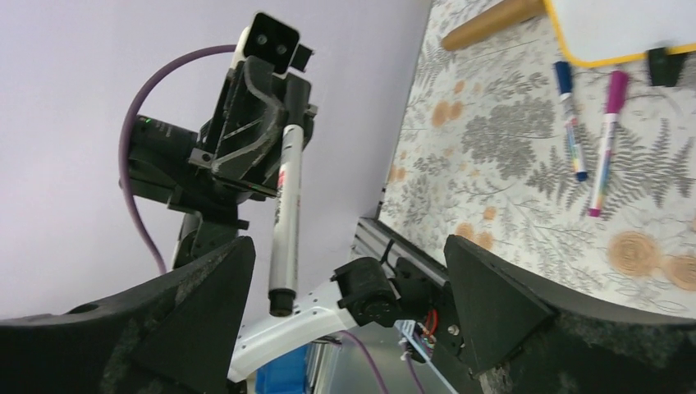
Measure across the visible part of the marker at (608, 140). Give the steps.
Physical size ≈ 14.0 cm
Endpoints: (596, 216), (620, 71)
Apparent size = sqrt((620 - 596)^2 + (216 - 71)^2) = 147 px
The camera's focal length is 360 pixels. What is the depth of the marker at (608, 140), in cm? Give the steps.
Distance from the camera = focal length * physical size / apparent size = 360 * 14.0 / 147 = 34.3 cm
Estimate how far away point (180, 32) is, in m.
0.616
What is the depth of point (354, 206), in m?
0.827
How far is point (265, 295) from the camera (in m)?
0.790
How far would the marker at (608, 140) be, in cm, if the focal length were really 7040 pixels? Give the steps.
Distance from the camera = focal length * physical size / apparent size = 7040 * 14.0 / 147 = 670.5 cm
